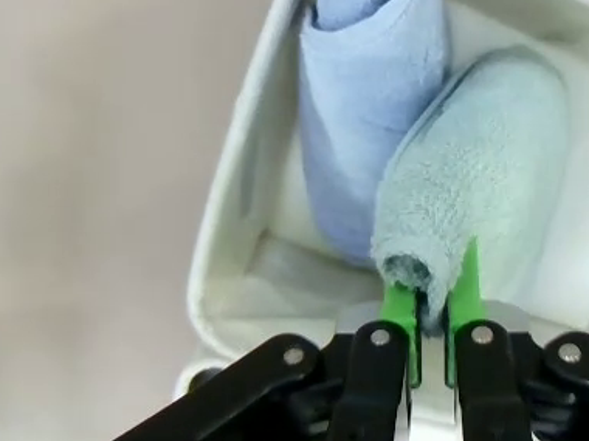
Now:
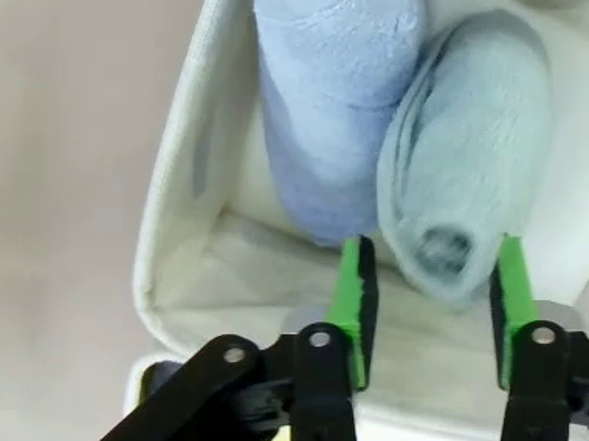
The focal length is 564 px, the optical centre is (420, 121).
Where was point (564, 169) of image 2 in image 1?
[579, 191]
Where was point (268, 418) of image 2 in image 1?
on the gripper
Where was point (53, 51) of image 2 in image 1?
[99, 87]
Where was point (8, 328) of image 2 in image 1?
[46, 352]
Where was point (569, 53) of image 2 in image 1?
[580, 83]
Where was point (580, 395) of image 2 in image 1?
on the gripper
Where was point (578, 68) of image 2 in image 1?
out of view
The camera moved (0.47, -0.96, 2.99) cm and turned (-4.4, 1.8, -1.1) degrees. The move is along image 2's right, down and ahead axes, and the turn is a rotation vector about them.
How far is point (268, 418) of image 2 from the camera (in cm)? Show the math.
Match in image 1: it moves with the camera, so can't triangulate
Depth ~ 9.9 cm
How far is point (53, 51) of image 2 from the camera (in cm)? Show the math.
Match in image 1: (99, 87)
Lens distortion: too large to triangulate
Depth ~ 32.2 cm
